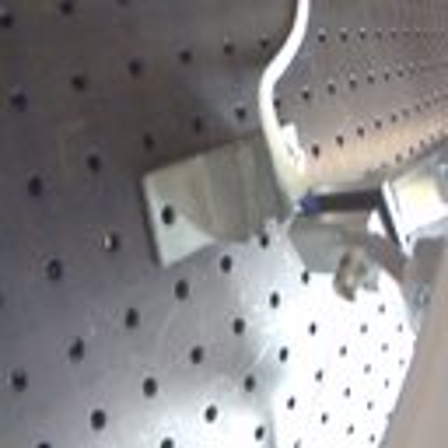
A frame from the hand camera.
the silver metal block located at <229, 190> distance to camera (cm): 14.9
